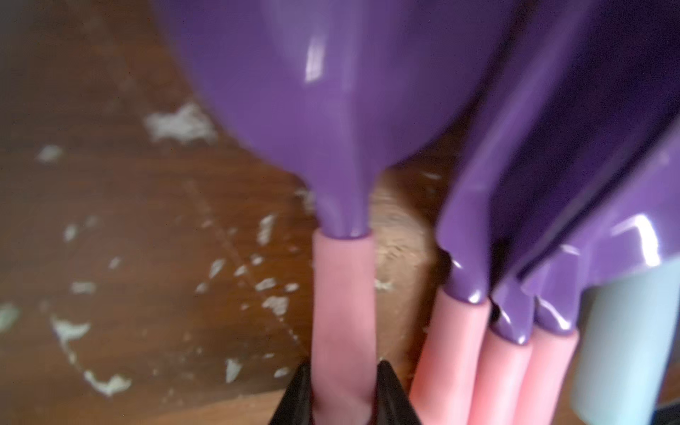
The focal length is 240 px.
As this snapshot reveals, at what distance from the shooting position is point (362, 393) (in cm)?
7.7

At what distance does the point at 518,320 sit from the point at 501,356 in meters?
0.015

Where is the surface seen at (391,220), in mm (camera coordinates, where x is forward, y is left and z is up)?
(80, -17, 1)

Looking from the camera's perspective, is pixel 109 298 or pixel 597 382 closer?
pixel 109 298

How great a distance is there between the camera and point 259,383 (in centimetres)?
9.3

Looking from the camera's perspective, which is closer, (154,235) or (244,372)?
(154,235)

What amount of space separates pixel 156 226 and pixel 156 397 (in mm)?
62

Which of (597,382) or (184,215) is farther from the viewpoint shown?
(597,382)

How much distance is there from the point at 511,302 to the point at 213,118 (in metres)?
0.112

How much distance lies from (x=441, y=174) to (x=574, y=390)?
0.463 ft

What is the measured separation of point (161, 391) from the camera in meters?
0.085

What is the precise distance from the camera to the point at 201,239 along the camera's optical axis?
69mm

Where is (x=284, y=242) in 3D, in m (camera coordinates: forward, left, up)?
(0.075, 0.017, -0.006)

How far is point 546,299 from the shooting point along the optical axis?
0.295ft

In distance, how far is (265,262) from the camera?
0.075 m

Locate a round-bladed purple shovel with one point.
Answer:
(312, 92)

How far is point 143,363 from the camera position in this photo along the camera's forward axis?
7.9 cm

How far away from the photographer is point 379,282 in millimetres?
88
